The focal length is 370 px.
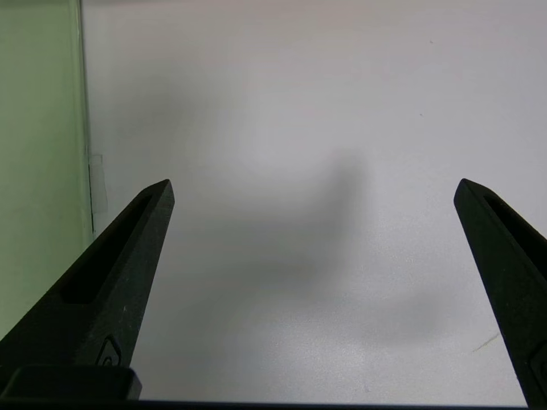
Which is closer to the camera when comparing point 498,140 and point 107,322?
point 107,322

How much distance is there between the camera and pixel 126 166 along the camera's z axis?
0.658 feet

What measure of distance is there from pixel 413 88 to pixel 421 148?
0.117 ft

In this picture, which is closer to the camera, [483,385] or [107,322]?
[107,322]

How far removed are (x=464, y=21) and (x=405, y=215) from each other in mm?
122

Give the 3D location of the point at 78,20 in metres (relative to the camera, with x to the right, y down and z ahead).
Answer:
(-0.109, -0.103, 0.208)

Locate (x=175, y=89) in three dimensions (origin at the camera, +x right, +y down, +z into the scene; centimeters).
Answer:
(-5.4, -6.4, 20.7)

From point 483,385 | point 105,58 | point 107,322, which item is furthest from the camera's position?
point 105,58

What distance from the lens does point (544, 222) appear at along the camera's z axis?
0.20 meters

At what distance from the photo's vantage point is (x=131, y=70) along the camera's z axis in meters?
0.21

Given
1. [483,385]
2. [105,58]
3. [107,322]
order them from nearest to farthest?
1. [107,322]
2. [483,385]
3. [105,58]

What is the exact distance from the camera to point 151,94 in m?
0.21

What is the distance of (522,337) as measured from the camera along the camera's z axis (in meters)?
0.08

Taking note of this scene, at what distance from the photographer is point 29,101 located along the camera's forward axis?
7.96 inches

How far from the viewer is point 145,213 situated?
99mm

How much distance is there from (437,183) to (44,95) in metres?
0.22

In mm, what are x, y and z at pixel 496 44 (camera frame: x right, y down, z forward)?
(131, -94, 213)

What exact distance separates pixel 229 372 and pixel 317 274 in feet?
0.22

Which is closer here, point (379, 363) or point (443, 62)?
point (379, 363)

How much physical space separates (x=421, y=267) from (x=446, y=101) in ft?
0.31

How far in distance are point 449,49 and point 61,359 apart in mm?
235

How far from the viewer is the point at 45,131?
0.657 feet

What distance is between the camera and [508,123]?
0.677ft
